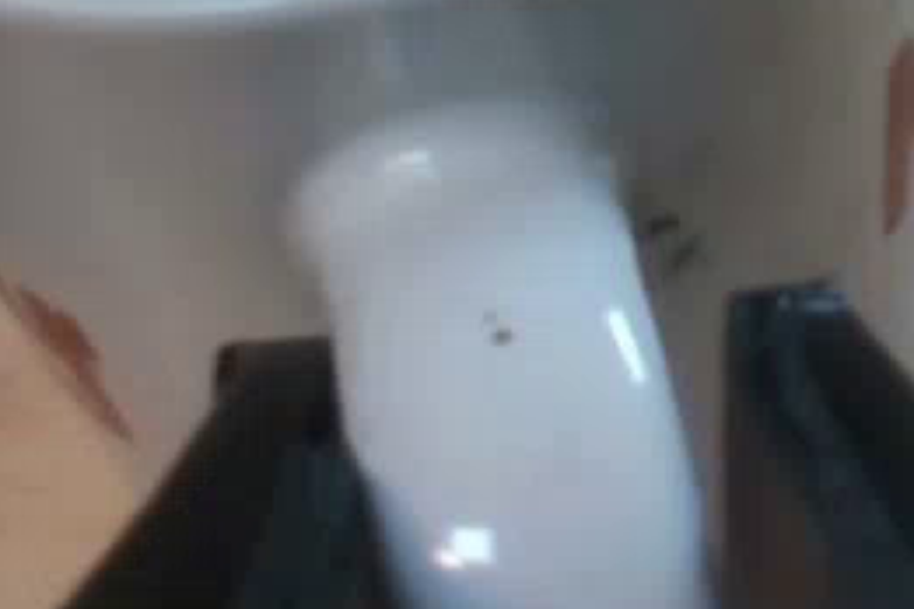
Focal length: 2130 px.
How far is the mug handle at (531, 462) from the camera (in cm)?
10.1
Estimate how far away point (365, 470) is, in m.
0.099
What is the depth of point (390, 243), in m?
0.112
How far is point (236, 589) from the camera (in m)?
0.081
